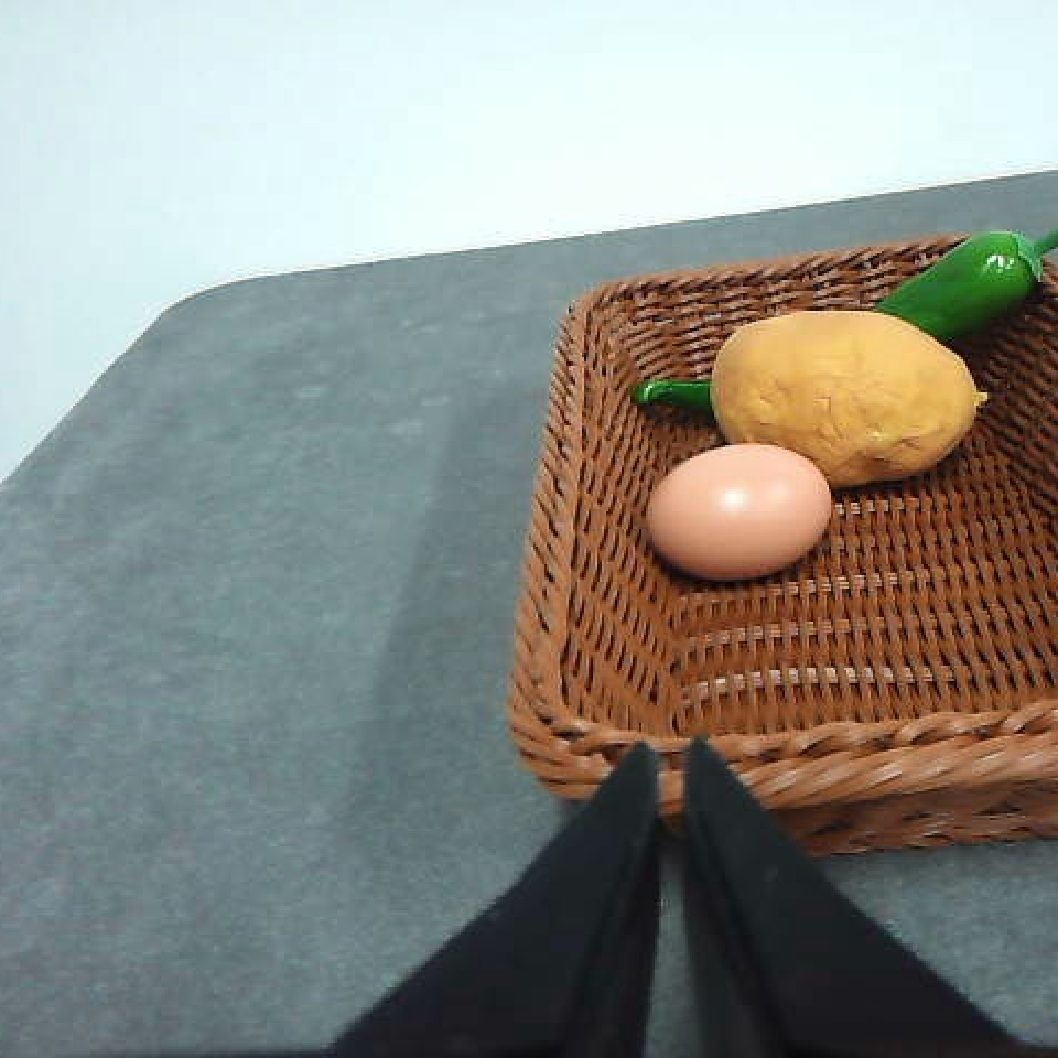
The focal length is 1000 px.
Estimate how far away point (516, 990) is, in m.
0.073
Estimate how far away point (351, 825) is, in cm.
27.3
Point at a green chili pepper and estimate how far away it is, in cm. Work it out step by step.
Pixel: (990, 270)
Endpoints: (960, 244), (1004, 310)
Apparent size = sqrt((1004 - 960)**2 + (310 - 244)**2) = 79 px
Real size ~ 3.1 cm
Depth = focal length * real size / apparent size = 1000 * 3.1 / 79 = 39.2 cm
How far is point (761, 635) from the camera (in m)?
0.306
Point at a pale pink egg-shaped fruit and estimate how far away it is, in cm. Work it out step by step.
Pixel: (735, 512)
Endpoints: (648, 529), (830, 493)
Apparent size = sqrt((830 - 648)**2 + (529 - 493)**2) = 186 px
Real size ~ 5.9 cm
Depth = focal length * real size / apparent size = 1000 * 5.9 / 186 = 31.7 cm
